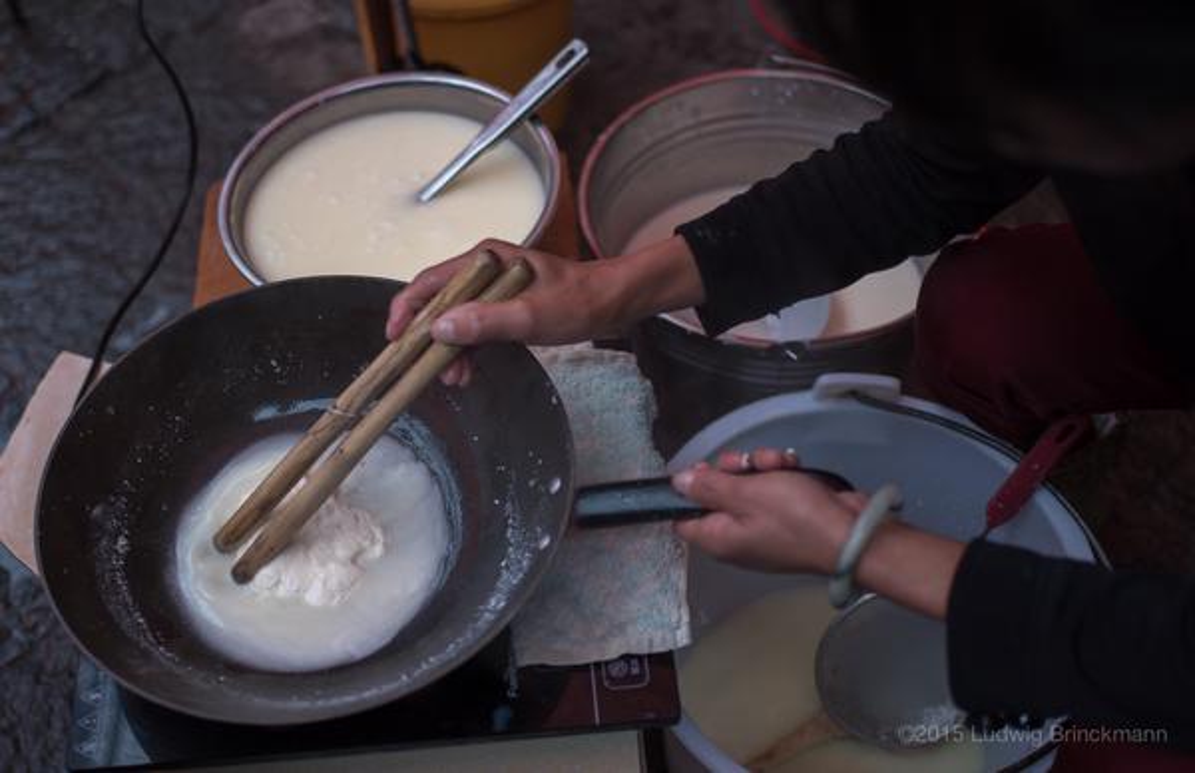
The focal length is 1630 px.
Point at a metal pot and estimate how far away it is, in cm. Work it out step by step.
Position in the image: (717, 160)
Opposite edges: (717, 72), (733, 407)
Size in pixels = √((733 - 717)² + (407 - 72)²) = 335 px
Actual size ≈ 29.4 cm
Distance from the camera = focal length · actual size / size in pixels = 1630 · 29.4 / 335 = 143.1 cm
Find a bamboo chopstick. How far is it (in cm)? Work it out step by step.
Position in the image: (365, 439)
Opposite edges: (234, 578), (524, 263)
Size in pixels = √((524 - 234)² + (578 - 263)²) = 428 px
Actual size ≈ 24.5 cm
Distance from the camera = focal length · actual size / size in pixels = 1630 · 24.5 / 428 = 93.3 cm
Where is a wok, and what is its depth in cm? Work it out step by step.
Position in the image: (287, 391)
Opposite edges: (36, 522), (831, 481)
Size in pixels = √((831 - 36)² + (522 - 481)²) = 796 px
Actual size ≈ 47.5 cm
Distance from the camera = focal length · actual size / size in pixels = 1630 · 47.5 / 796 = 97.3 cm
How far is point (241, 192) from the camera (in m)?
1.20
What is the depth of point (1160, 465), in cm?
142.1
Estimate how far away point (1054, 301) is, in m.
1.11
